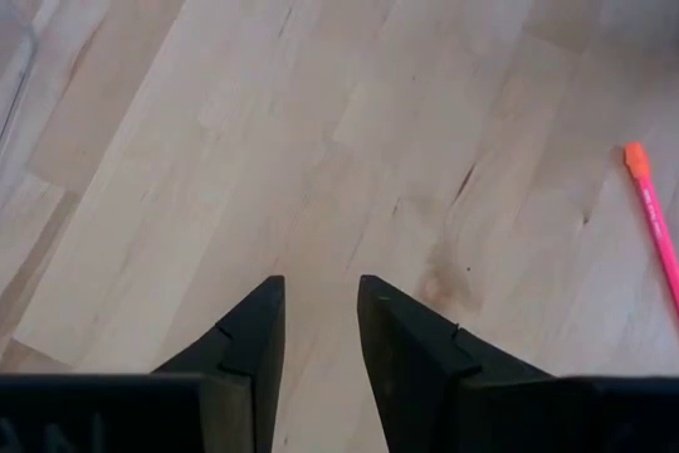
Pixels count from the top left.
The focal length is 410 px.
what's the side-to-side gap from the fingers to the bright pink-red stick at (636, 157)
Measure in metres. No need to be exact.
Right: 0.24 meters
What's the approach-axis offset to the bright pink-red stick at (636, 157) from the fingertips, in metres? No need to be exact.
0.19 meters
